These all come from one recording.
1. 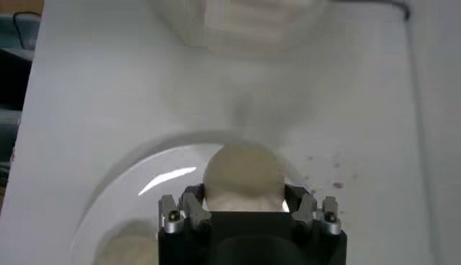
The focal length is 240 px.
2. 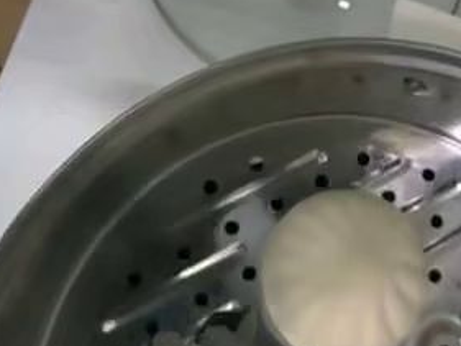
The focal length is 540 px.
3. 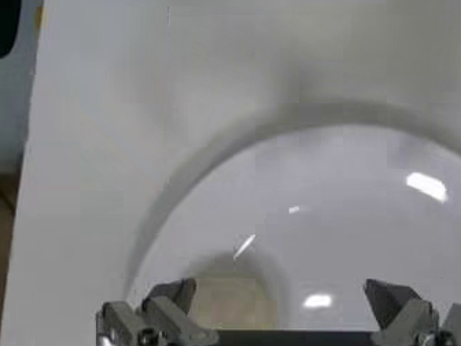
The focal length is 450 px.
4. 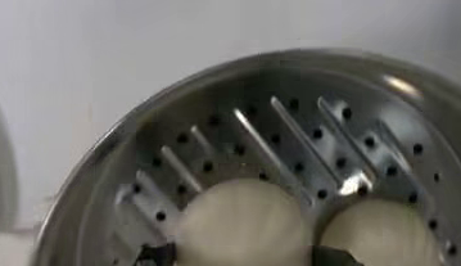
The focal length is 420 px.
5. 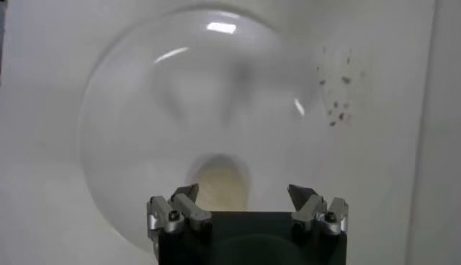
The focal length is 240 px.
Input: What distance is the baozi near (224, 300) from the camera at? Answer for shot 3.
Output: approximately 33.0 cm
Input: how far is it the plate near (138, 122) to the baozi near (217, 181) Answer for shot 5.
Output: approximately 13.0 cm
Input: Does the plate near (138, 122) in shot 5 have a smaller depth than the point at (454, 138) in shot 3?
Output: yes
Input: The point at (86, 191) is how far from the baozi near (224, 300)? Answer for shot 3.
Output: approximately 12.9 cm
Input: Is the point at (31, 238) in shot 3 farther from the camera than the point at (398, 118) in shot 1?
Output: no
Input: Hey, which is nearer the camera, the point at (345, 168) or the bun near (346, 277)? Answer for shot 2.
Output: the bun near (346, 277)
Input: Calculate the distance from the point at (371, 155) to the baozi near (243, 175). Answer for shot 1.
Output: approximately 28.4 cm
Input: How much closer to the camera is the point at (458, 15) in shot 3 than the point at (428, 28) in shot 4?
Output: 7.1 cm
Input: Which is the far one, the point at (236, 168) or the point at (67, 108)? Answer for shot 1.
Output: the point at (67, 108)
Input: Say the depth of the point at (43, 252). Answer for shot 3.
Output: approximately 33.8 cm
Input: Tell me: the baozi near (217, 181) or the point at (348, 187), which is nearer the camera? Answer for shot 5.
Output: the baozi near (217, 181)
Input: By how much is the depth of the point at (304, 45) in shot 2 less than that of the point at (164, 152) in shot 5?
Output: 9.5 cm
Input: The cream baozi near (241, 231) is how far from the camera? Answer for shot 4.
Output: approximately 21.5 cm
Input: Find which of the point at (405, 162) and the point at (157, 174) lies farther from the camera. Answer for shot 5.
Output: the point at (405, 162)
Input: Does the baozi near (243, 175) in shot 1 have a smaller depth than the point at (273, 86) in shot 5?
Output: yes
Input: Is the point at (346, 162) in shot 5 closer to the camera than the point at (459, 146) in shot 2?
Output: no
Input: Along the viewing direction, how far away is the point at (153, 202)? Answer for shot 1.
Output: approximately 32.8 cm
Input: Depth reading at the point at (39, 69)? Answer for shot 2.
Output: approximately 44.4 cm
